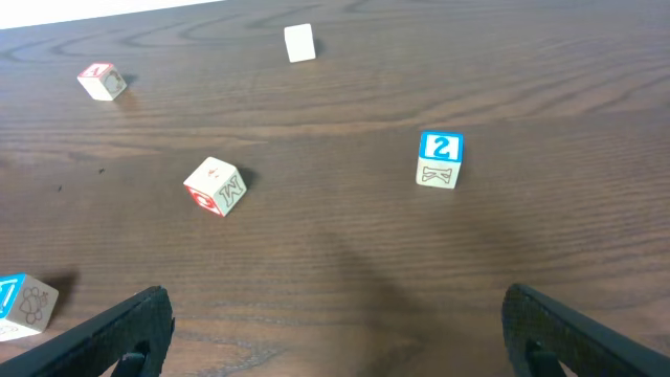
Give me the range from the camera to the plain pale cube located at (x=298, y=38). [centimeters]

38.6

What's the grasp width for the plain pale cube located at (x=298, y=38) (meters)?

0.031

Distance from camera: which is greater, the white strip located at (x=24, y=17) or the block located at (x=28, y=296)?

white strip

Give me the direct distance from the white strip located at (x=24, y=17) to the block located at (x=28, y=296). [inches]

24.3

